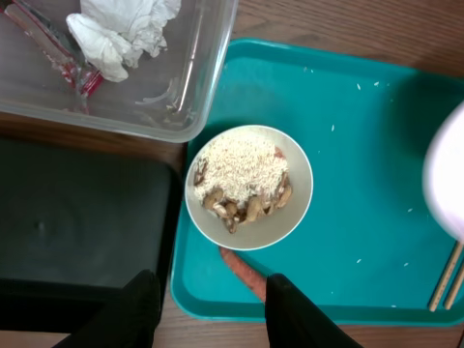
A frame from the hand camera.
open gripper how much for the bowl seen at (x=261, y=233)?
120 millimetres
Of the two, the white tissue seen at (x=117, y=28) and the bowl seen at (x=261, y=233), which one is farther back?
the bowl
